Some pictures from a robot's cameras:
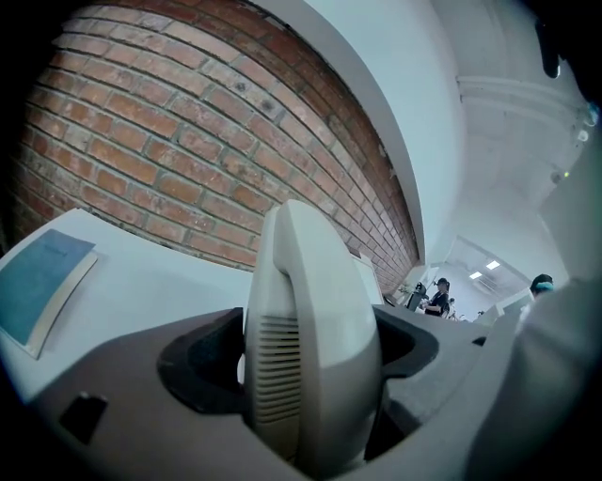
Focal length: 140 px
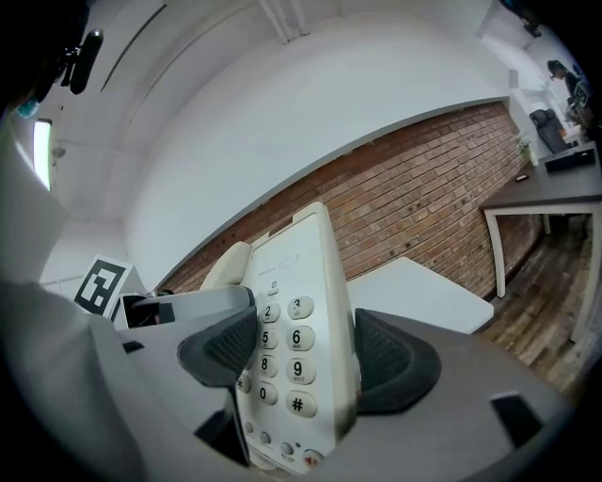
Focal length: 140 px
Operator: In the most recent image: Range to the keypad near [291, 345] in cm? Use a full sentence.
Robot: The distance from the camera to the keypad near [291, 345] is 7.5 cm.
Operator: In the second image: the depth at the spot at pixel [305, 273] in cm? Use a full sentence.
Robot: The depth of the spot at pixel [305, 273] is 9.8 cm.
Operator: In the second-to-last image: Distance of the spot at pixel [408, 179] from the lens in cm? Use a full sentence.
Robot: The camera is separated from the spot at pixel [408, 179] by 56.4 cm.
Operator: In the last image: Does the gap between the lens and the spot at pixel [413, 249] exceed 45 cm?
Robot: yes
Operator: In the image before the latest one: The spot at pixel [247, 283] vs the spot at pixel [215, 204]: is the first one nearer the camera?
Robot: no
